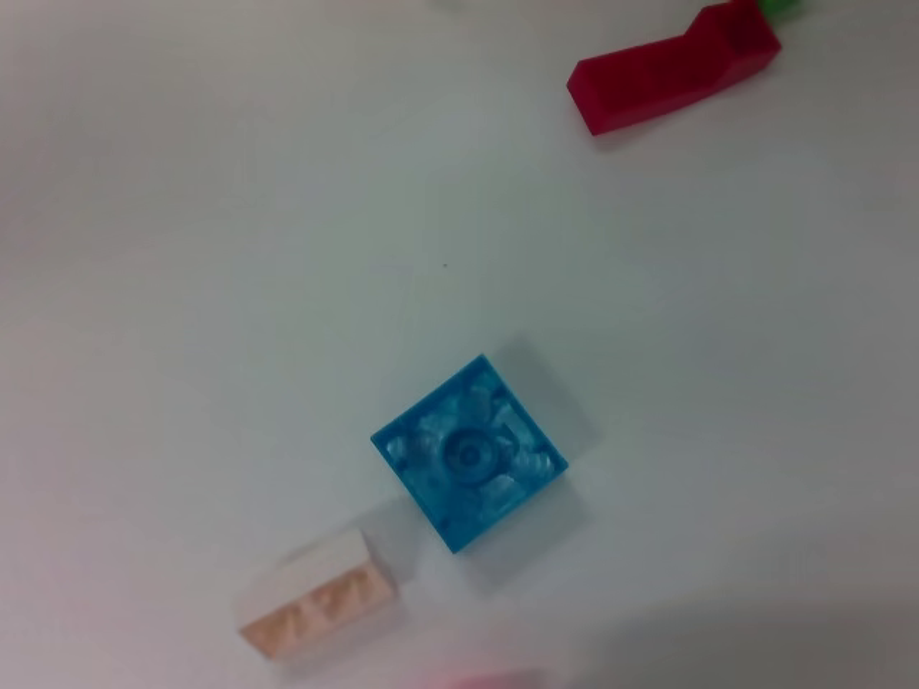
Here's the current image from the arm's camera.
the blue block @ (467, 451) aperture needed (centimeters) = 2.9
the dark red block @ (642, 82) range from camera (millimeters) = 204
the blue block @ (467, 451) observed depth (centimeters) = 18.4
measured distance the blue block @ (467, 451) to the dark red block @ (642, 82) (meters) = 0.095
